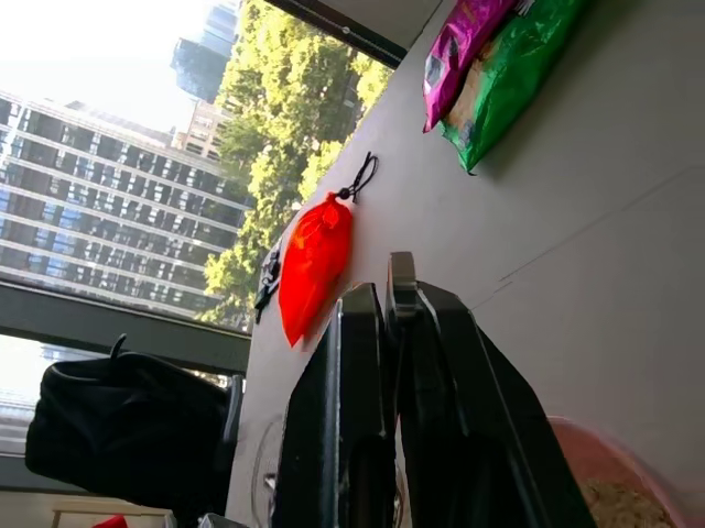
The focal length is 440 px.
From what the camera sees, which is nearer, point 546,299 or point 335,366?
point 335,366

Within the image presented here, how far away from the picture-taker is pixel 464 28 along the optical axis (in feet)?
1.146

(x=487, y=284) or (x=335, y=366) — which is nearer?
(x=335, y=366)

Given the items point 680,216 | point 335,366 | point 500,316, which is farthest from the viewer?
point 500,316

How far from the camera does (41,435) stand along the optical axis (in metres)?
0.915

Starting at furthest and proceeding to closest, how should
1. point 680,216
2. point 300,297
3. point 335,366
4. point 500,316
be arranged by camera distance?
point 300,297, point 500,316, point 680,216, point 335,366

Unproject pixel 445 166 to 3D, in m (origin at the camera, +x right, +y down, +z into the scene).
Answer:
(0.092, -0.093, 0.399)

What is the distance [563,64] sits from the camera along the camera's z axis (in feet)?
0.982

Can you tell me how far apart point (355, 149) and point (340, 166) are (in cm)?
4.5

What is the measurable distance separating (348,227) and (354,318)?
0.501 metres

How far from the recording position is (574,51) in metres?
0.293

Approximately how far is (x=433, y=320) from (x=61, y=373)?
105.9 centimetres

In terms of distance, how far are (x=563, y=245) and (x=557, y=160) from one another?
6.3cm

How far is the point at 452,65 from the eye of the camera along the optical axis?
14.07 inches

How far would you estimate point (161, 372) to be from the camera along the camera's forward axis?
965 mm

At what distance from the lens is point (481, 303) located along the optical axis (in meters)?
0.300

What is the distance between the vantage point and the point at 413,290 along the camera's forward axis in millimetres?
79

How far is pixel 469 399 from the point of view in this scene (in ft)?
0.199

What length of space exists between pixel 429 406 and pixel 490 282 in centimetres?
25.2

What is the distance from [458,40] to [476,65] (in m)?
0.032

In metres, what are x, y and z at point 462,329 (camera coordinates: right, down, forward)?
(0.019, 0.010, 0.072)

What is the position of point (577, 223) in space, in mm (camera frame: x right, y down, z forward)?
(132, -25, 246)
